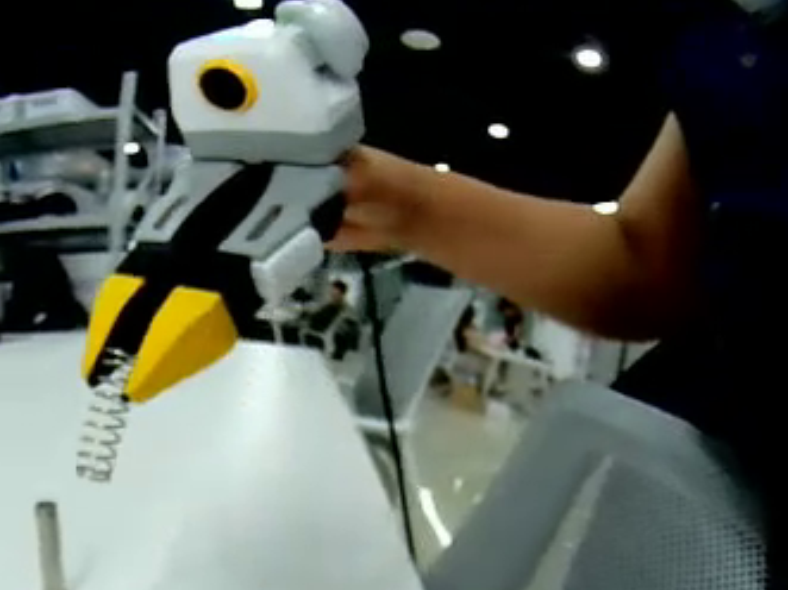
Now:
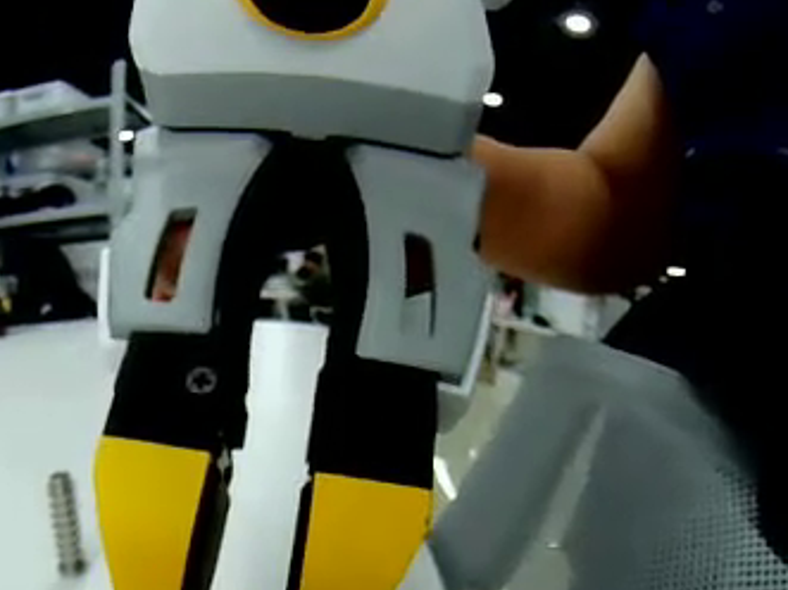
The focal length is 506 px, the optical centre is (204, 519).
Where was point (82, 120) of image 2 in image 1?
[89, 129]
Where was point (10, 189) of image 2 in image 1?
[12, 194]
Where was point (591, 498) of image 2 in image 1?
[592, 548]
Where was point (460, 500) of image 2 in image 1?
[455, 547]
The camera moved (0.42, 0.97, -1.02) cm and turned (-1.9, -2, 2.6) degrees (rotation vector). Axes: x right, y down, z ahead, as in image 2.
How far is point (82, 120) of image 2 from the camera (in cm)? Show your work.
Match in image 1: (89, 129)
Lens distortion: too large to triangulate
Depth ≈ 179.5 cm
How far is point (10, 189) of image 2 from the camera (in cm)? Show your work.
Match in image 1: (12, 194)
Lens distortion: too large to triangulate
Depth ≈ 207.0 cm
